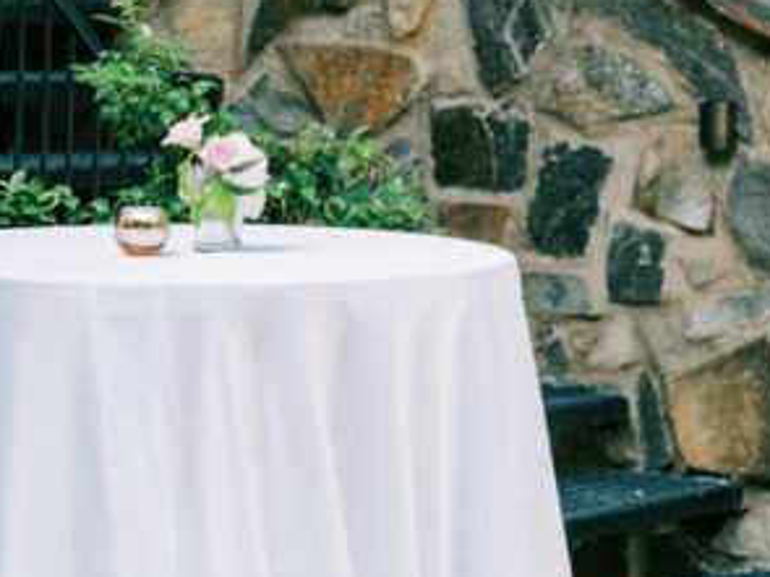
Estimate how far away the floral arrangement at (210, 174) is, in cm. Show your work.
Edges: (198, 114), (198, 226)
Physical size ~ 14.7 cm
Size in the image = 226 - 114 = 112 px
Focal length ~ 3170 px
Distance = focal length * physical size / size in the image = 3170 * 14.7 / 112 = 416.1 cm
